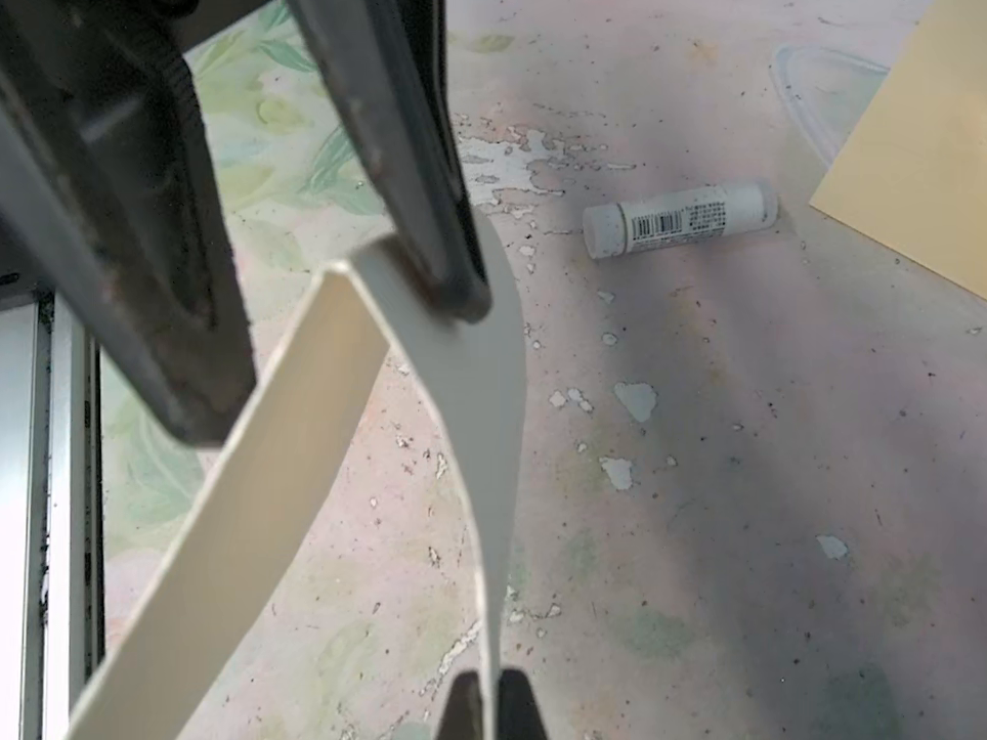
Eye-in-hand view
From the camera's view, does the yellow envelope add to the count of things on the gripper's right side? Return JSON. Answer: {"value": "yes"}
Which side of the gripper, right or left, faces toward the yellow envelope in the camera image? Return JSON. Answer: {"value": "right"}
